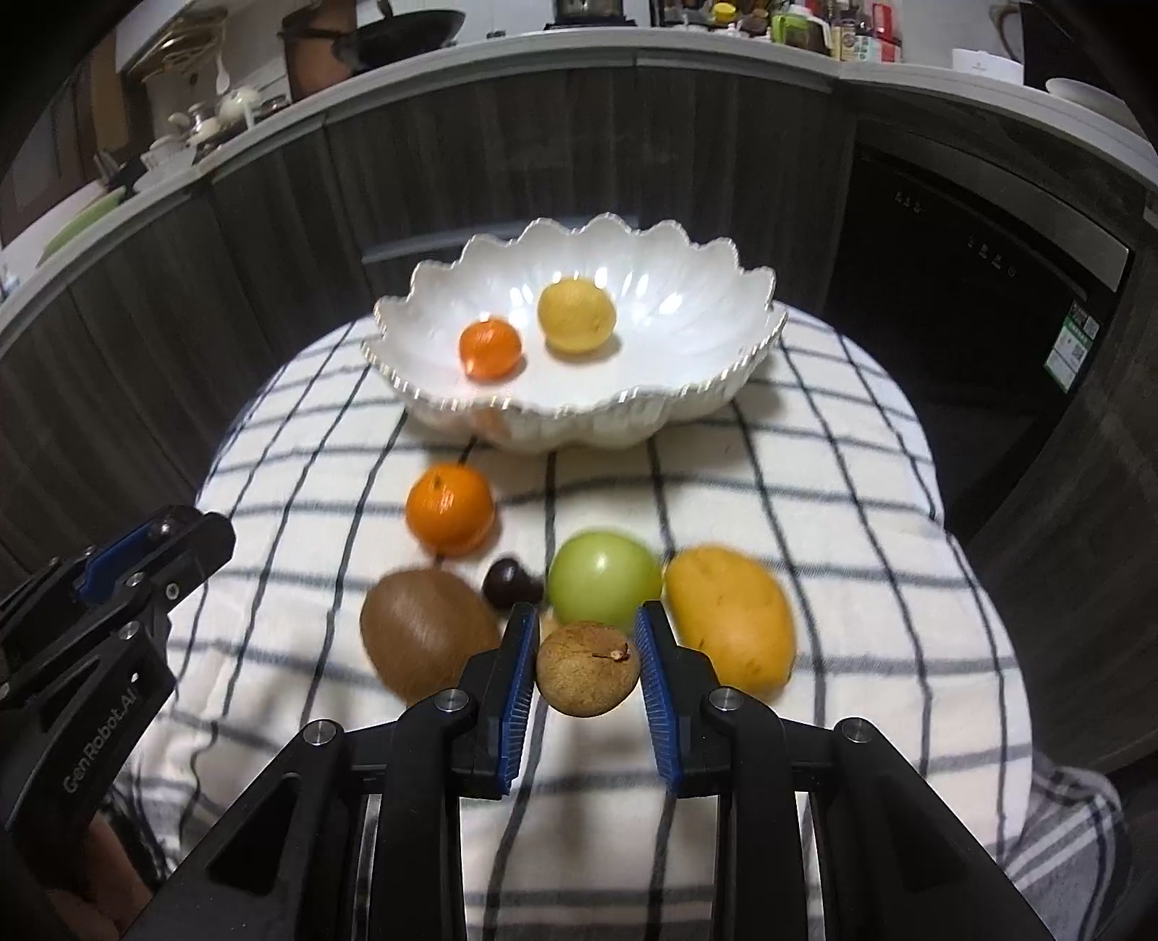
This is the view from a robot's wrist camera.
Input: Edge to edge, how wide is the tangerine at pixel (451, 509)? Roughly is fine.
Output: ~2 in
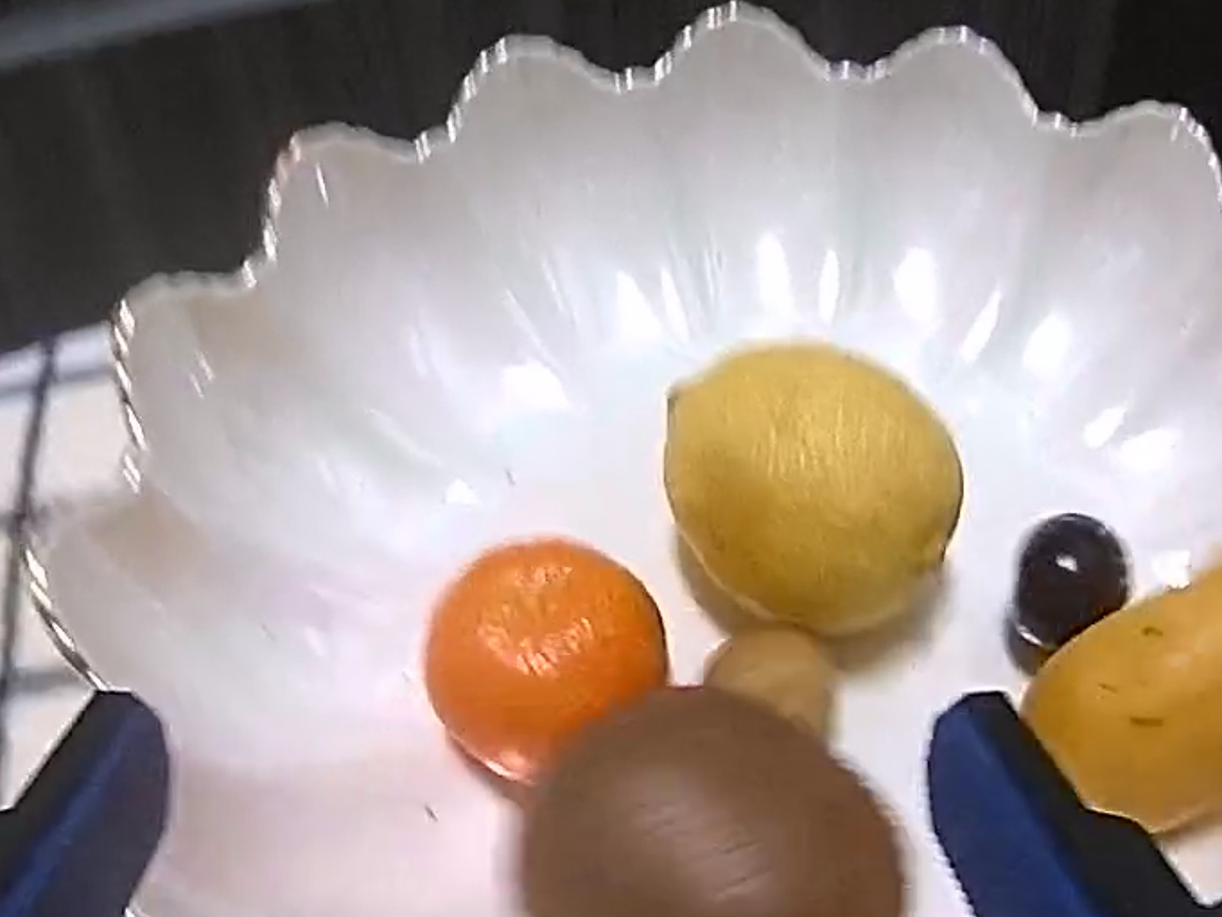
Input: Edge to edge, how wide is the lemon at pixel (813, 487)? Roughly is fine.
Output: ~2 in
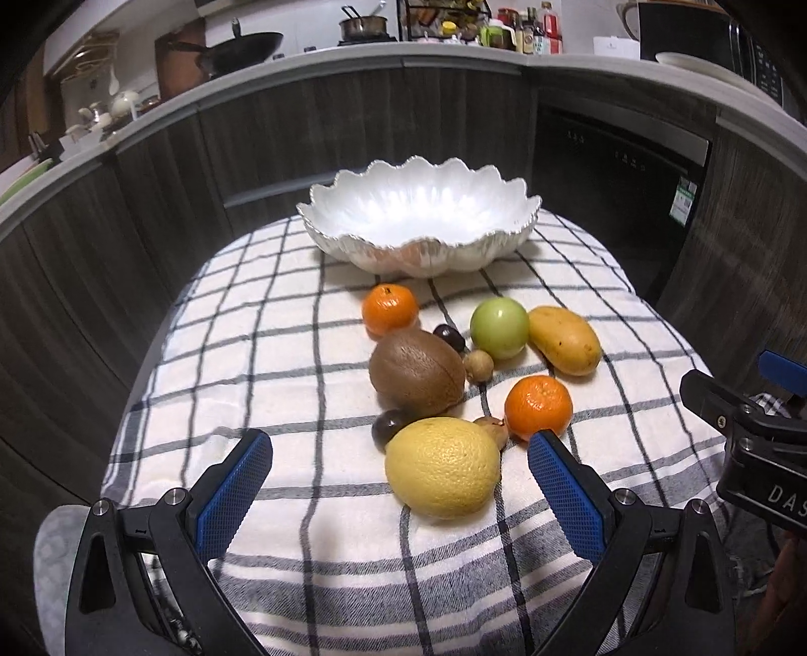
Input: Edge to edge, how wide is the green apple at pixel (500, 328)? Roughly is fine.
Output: ~2 in
